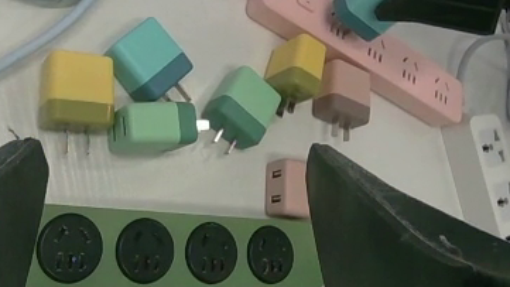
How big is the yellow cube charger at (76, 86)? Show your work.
Physical size ~ 4.7 cm
Endpoints: (76, 53), (76, 130)
Size in the image = 130 - 53 = 77 px
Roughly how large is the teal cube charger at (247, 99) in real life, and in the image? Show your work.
Physical size ~ 5.0 cm
Endpoints: (224, 138), (261, 77)
Size in the image = sqrt((261 - 224)**2 + (138 - 77)**2) = 71 px
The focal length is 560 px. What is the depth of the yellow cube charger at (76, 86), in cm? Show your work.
Distance = focal length * physical size / size in the image = 560 * 4.7 / 77 = 34.2 cm
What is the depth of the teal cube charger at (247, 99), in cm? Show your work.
Distance = focal length * physical size / size in the image = 560 * 5.0 / 71 = 39.4 cm
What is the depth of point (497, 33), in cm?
61.3
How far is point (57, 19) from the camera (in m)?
0.360
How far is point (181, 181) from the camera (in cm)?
37.4
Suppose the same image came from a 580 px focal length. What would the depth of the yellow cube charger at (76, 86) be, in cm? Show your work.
Distance = focal length * physical size / size in the image = 580 * 4.7 / 77 = 35.4 cm
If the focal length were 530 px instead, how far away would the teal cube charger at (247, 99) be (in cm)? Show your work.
Distance = focal length * physical size / size in the image = 530 * 5.0 / 71 = 37.3 cm
